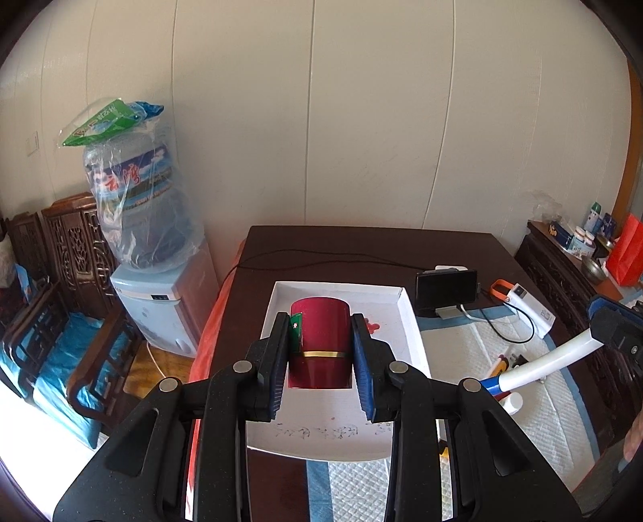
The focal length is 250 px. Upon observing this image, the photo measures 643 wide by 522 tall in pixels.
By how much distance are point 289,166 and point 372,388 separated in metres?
0.66

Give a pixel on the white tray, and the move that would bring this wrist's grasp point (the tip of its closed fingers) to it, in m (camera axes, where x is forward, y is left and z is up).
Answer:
(410, 333), offset (0.266, -0.160, -0.089)

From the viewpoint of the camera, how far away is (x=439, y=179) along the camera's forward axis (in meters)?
0.67

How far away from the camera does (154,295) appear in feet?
1.81

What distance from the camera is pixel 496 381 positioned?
0.30 m

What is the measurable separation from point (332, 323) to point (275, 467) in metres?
0.28

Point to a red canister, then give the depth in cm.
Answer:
(320, 345), 9.6 cm

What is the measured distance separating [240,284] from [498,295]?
1.961 feet

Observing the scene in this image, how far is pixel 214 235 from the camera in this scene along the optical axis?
2.508 feet

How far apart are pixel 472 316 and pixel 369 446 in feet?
1.10

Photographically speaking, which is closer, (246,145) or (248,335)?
(248,335)

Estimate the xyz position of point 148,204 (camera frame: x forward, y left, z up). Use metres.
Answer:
(0.461, 0.389, 0.133)

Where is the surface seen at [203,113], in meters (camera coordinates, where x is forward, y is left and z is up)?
(0.531, 0.312, 0.406)

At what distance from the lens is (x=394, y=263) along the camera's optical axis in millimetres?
585

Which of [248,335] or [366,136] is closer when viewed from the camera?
[248,335]

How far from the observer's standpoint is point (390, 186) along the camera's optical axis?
68.6 cm

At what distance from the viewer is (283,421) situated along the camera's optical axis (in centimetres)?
28.6

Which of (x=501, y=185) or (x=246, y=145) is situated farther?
(x=501, y=185)

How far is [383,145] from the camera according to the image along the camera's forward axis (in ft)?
2.00
